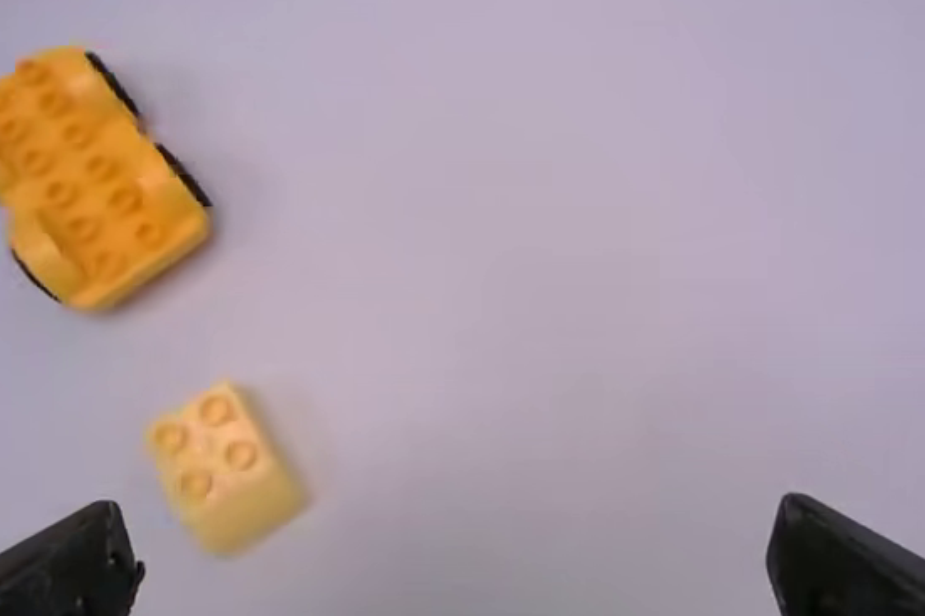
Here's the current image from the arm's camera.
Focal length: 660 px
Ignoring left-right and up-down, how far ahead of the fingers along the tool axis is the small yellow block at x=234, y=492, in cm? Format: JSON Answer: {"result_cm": 8.4}
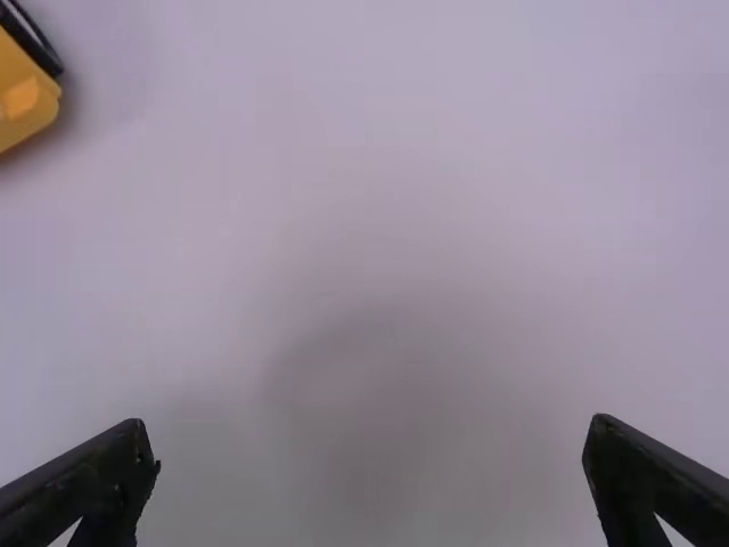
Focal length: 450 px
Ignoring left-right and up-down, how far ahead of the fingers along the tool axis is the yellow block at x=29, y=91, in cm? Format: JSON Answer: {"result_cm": 4.3}
